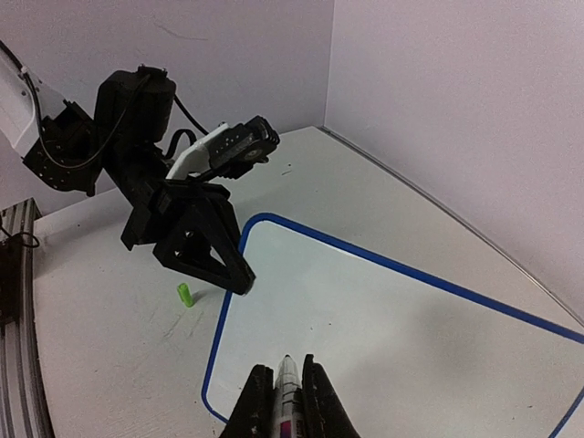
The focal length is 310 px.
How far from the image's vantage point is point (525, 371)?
0.503 ft

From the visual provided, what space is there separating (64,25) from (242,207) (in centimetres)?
46.5

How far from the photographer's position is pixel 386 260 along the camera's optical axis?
197 millimetres

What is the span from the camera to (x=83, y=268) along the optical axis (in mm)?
422

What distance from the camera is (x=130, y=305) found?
38.3cm

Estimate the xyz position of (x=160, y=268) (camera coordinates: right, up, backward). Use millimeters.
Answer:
(-184, -72, -433)

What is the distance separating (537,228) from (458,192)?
17.6 centimetres

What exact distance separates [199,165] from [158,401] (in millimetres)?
258

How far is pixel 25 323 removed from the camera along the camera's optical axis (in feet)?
1.067

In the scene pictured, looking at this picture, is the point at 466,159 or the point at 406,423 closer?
the point at 406,423

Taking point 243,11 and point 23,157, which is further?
point 243,11

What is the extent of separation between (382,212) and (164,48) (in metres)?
0.510

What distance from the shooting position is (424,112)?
1.832 feet

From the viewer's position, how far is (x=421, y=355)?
186 mm

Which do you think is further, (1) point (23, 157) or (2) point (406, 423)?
(1) point (23, 157)

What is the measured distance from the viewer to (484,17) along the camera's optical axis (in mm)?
370

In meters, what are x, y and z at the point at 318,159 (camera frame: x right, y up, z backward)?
(0.073, 0.132, -0.674)

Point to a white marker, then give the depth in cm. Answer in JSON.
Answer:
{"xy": [289, 390], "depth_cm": 8.0}
